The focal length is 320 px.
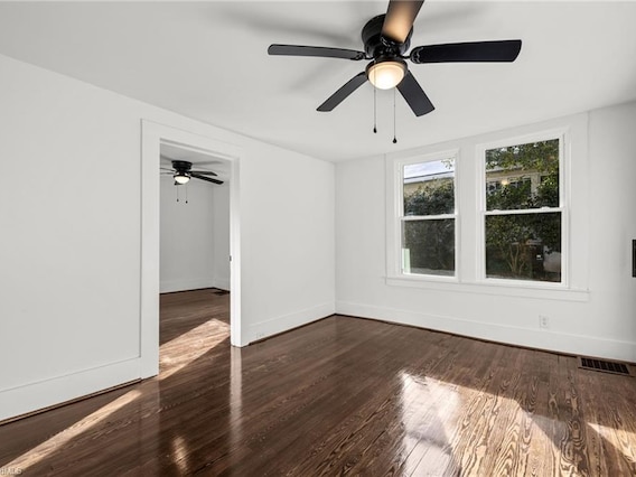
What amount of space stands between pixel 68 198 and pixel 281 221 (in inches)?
91.6

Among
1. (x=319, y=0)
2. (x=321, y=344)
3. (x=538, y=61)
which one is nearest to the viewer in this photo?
(x=319, y=0)

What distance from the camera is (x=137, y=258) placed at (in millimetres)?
2971

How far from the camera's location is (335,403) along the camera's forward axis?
244 centimetres

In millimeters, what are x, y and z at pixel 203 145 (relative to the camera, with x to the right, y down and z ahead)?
(-1213, -993, 3490)

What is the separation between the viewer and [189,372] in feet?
10.2

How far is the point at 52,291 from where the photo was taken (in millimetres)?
2519

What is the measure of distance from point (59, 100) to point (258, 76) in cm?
151

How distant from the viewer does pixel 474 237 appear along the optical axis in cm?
394

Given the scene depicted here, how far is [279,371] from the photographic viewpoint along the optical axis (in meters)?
3.08

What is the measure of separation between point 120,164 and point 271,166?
1822 millimetres

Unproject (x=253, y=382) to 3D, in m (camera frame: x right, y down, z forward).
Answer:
(-0.56, 1.26, 2.85)

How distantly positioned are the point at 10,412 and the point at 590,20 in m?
4.48

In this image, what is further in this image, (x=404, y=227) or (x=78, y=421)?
(x=404, y=227)

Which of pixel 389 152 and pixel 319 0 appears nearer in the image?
pixel 319 0

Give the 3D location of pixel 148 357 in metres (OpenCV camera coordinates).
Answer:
(-1.54, 1.09, 3.01)

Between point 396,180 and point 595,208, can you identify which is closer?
point 595,208

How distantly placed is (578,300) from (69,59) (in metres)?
4.91

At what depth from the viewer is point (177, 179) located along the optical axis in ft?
19.5

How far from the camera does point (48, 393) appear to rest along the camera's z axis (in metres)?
2.47

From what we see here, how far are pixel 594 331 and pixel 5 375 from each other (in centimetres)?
501

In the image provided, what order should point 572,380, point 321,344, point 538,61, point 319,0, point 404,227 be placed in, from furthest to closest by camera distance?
point 404,227
point 321,344
point 572,380
point 538,61
point 319,0

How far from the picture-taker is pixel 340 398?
2519mm
